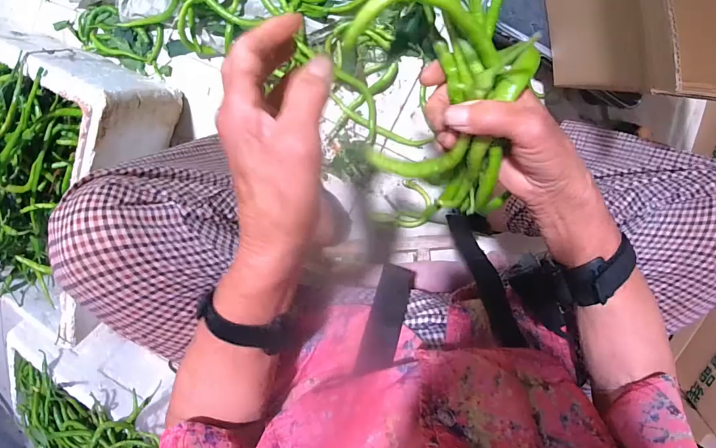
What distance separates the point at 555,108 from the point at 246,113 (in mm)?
576

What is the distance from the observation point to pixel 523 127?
0.232 m

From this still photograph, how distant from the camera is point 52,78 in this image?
38.6 centimetres

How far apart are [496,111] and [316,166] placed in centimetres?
11.7

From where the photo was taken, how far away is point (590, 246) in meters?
0.268

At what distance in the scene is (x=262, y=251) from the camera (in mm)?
233

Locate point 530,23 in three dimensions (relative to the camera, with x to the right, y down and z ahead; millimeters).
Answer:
(247, -279, 484)

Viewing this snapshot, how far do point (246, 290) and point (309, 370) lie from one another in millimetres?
162

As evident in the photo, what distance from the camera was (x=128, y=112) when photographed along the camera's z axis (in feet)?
1.515

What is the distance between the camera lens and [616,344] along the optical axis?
0.885 feet

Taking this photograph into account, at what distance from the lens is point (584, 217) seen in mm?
264

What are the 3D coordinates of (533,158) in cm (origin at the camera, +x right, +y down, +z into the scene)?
(11.5, -4.1, 24.5)

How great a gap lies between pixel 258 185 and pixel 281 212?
19mm

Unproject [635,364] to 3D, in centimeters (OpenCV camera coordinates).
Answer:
(22.9, 12.1, 26.2)

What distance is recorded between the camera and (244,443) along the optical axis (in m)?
0.269

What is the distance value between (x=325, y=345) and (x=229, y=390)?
12.2 centimetres

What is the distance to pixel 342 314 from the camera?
397 mm
